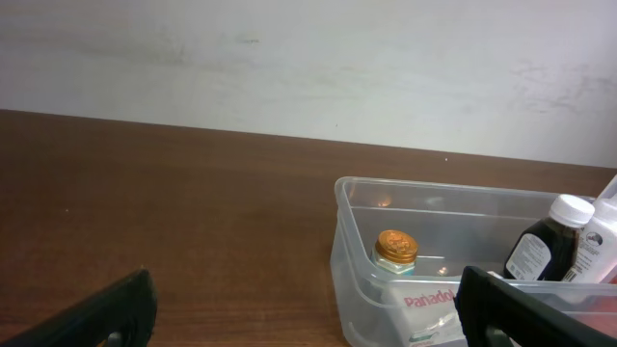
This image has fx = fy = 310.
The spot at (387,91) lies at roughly sixty centimetres from the camera.
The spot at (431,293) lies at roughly twenty-one centimetres from the camera.
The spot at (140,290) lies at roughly nine centimetres from the camera.
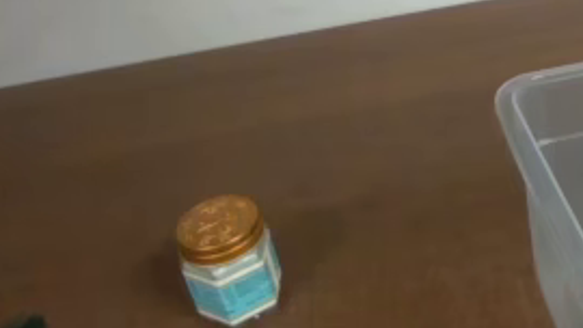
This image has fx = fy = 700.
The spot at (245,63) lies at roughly fifty-nine centimetres from the camera.
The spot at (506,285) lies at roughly thirty-three centimetres from the camera.
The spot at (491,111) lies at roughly forty-five centimetres from the camera.
